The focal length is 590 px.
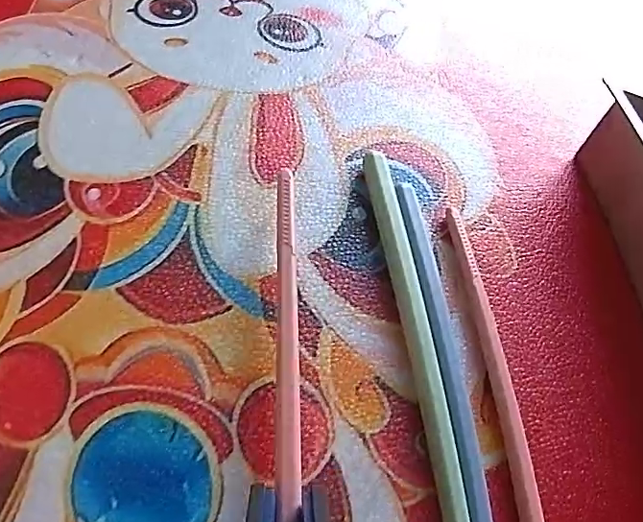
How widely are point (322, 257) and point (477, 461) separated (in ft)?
0.237

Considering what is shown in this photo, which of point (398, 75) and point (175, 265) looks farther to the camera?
point (398, 75)

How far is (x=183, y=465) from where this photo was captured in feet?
0.420

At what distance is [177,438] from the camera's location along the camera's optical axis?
0.132m

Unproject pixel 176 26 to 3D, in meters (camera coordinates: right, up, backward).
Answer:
(-0.057, 0.097, -0.224)

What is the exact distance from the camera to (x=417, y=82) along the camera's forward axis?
0.241 metres

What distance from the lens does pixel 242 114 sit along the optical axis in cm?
20.1

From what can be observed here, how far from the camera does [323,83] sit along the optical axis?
0.222 meters

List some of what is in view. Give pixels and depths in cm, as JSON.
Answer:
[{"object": "pink chopstick", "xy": [286, 336], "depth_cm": 14.6}, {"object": "green chopstick", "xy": [408, 325], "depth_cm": 16.4}]

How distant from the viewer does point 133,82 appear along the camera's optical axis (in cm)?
19.8

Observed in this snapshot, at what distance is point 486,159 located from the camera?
0.731ft

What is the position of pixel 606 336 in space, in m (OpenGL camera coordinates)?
(0.100, -0.023, -0.189)

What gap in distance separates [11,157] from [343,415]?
0.417ft

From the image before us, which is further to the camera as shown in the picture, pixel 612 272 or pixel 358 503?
pixel 612 272

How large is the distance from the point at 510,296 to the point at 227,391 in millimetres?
98

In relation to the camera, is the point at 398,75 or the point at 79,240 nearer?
the point at 79,240

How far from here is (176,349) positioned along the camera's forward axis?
0.475ft

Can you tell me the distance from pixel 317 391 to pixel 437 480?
38 mm
